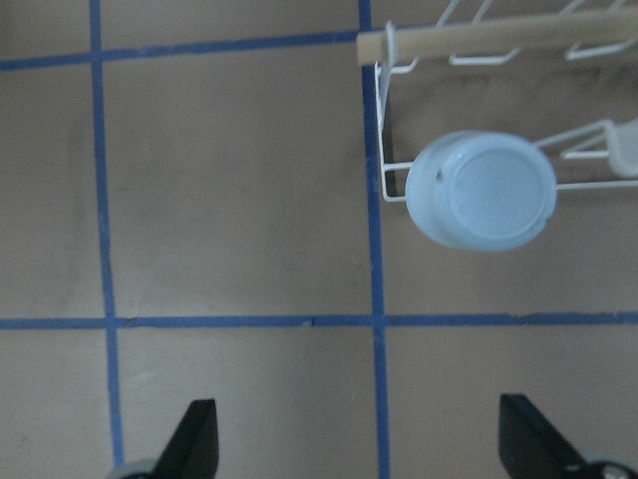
Question: Tell me how far it is between the spot at pixel (409, 392) and the spot at pixel (145, 296).
a) 11.2 centimeters
b) 24.3 centimeters
Answer: b

Question: I'd like to know the distance between the spot at pixel (436, 33) and the spot at pixel (513, 43).
a) 7.0 centimeters
b) 3.4 centimeters
c) 14.3 centimeters
d) 29.2 centimeters
Answer: b

Question: Guess how far the spot at pixel (436, 33) is from the lens.
a) 20.4 centimeters
b) 10.4 centimeters
Answer: a

Question: Could you work out the distance between the spot at pixel (567, 206) and the spot at pixel (389, 228)?
a) 24.6 centimeters
b) 14.0 centimeters
Answer: b

Question: Distance from camera: which is greater, the spot at pixel (513, 43) or the spot at pixel (409, 392)?
a) the spot at pixel (409, 392)
b) the spot at pixel (513, 43)
Answer: a

Question: So how far away from us is the spot at pixel (561, 156) in this picture?
a) 36.0 centimeters
b) 10.5 centimeters
c) 19.4 centimeters
d) 66.7 centimeters
Answer: a

